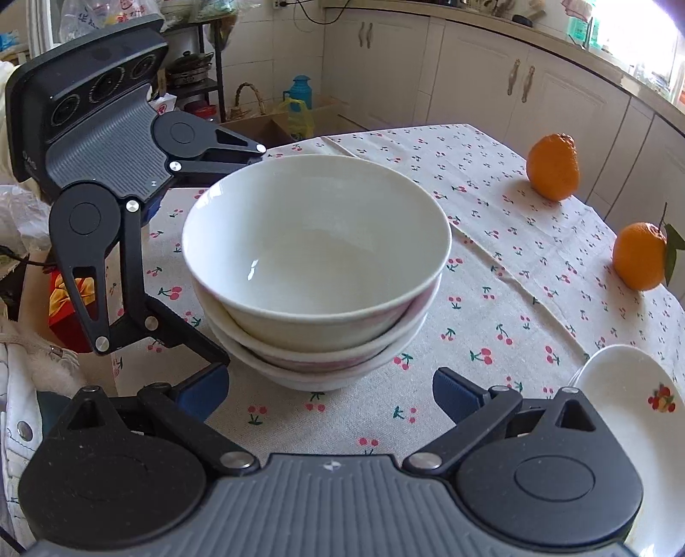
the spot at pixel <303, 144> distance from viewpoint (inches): 14.4
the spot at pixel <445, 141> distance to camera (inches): 16.7
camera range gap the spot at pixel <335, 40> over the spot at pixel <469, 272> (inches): 44.5
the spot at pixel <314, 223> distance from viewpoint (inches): 6.4
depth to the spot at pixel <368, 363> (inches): 5.0
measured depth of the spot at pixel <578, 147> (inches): 27.6
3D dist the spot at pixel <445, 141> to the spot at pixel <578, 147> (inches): 27.7
